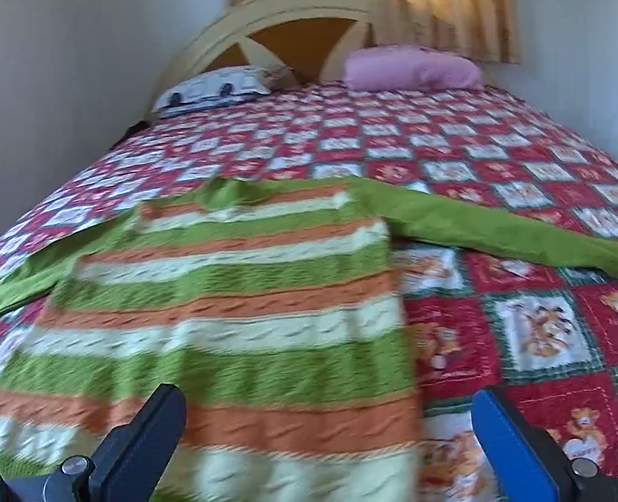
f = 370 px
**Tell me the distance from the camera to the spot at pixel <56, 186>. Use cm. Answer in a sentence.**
By my estimate, the spot at pixel <56, 186> is 172cm from the camera.

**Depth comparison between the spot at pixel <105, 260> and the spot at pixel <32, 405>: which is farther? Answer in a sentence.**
From the camera's viewpoint, the farther of the spot at pixel <105, 260> and the spot at pixel <32, 405> is the spot at pixel <105, 260>.

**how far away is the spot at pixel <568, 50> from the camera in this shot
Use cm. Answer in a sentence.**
The spot at pixel <568, 50> lies at roughly 149cm from the camera.

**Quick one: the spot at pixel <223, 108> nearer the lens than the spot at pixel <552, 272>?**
No

